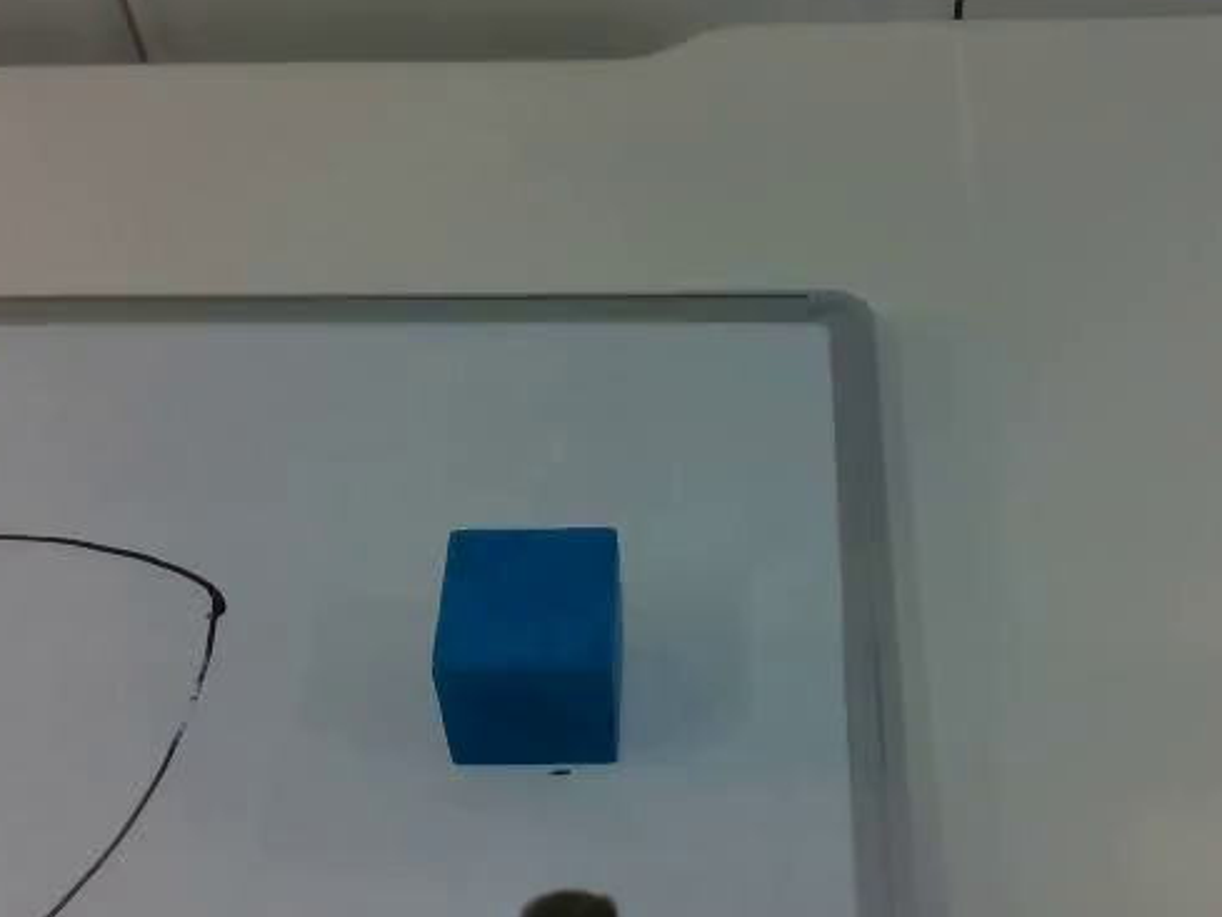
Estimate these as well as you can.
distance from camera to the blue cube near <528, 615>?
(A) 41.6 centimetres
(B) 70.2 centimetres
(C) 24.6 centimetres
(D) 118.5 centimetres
(A) 41.6 centimetres
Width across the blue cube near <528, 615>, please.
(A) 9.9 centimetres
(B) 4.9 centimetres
(B) 4.9 centimetres
